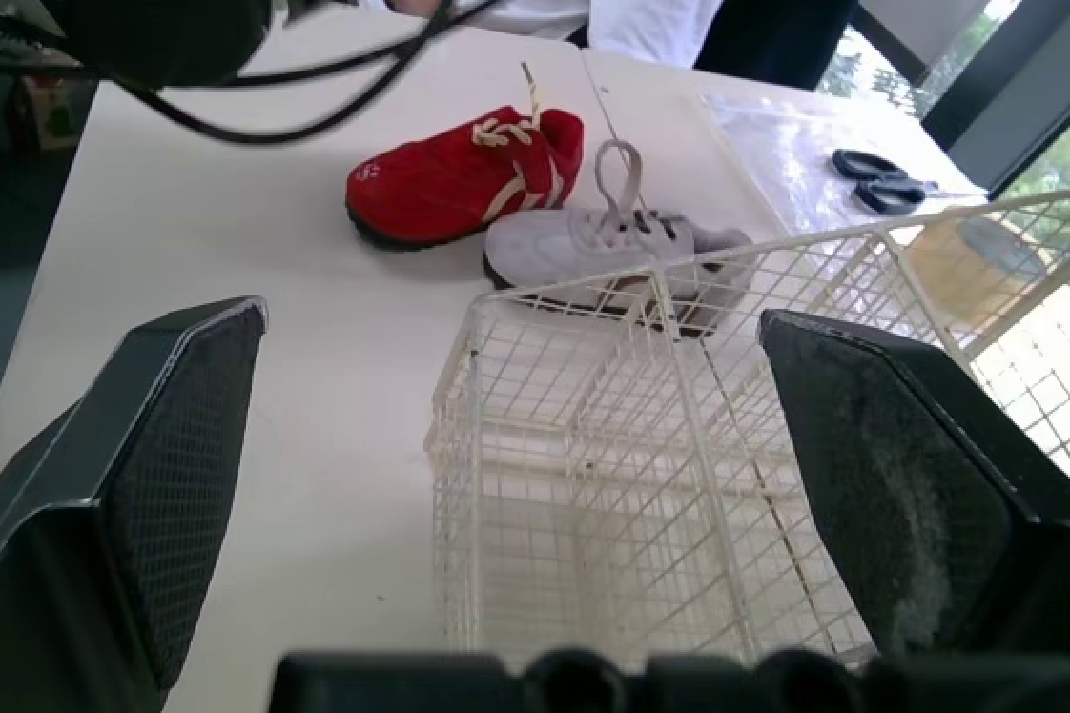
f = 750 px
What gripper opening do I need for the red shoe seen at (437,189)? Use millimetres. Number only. 62
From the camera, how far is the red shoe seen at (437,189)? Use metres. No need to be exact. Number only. 0.42
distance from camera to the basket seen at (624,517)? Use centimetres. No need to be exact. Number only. 34
